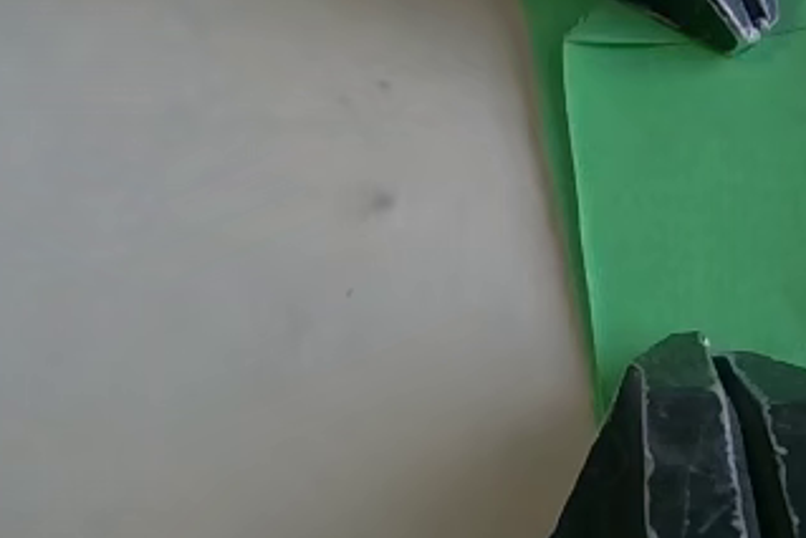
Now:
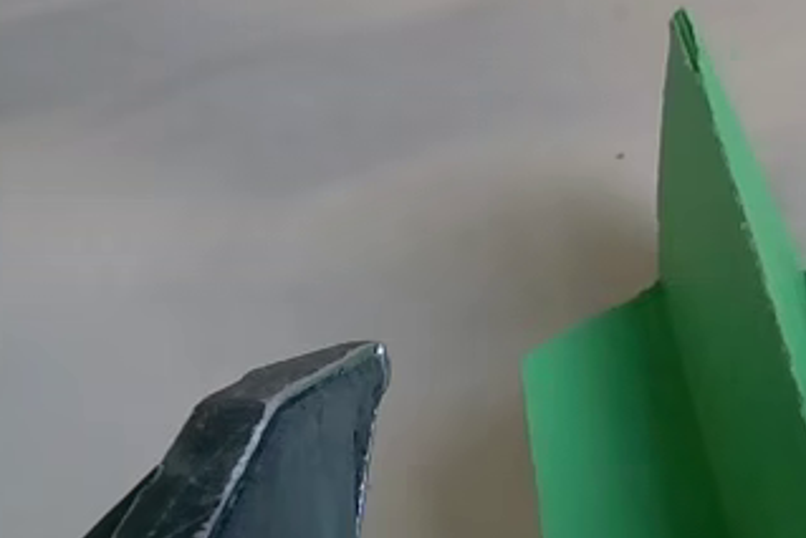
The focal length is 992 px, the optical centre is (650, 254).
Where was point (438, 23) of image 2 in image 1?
out of view
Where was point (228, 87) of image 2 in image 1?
out of view
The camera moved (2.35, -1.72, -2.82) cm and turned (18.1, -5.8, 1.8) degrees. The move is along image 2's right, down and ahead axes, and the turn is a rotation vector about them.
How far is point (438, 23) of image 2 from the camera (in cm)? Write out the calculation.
Same point in image 1: out of view, so can't triangulate
Depth ≈ 25.5 cm
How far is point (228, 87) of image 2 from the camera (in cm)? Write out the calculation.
Same point in image 1: out of view, so can't triangulate
Depth ≈ 24.6 cm
